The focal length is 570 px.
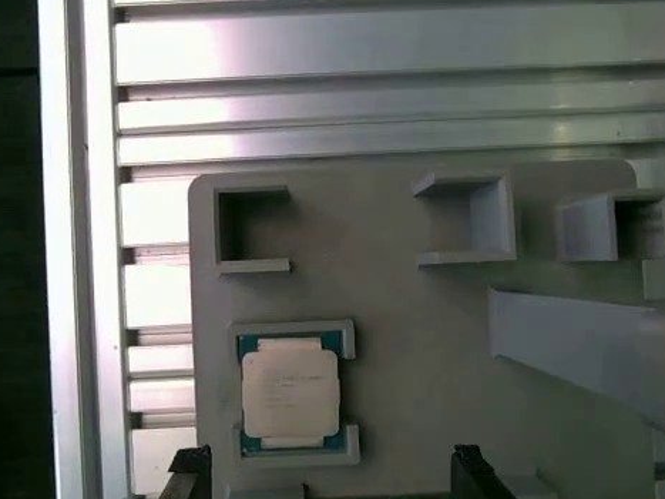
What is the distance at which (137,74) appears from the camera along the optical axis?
10.72 inches

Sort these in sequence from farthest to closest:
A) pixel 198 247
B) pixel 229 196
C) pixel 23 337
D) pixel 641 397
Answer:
pixel 23 337, pixel 198 247, pixel 229 196, pixel 641 397

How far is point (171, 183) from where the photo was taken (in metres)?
0.273

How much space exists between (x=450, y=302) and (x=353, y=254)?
5.2cm

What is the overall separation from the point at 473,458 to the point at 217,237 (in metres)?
0.132

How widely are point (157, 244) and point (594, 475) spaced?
23.9 cm

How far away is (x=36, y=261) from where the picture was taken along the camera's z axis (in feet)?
3.537

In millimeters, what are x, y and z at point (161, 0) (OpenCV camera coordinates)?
(-85, -124, 273)

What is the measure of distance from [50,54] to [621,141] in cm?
28.8

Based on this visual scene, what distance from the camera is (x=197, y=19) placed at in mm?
278

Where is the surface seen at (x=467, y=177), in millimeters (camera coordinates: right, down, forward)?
(56, -30, 237)

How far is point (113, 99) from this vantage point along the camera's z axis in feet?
0.893

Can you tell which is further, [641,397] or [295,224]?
[295,224]

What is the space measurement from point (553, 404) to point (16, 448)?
1109 millimetres

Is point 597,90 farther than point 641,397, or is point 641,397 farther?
point 597,90

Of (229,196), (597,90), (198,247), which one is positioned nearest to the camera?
(229,196)

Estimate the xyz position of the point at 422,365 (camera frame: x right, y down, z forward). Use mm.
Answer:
(42, 55, 273)

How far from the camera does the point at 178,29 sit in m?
0.274

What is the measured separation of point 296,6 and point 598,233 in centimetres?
17.8

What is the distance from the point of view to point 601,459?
28.0cm

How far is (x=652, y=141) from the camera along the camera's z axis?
291mm

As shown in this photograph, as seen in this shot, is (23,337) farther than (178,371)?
Yes

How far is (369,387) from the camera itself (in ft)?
0.889
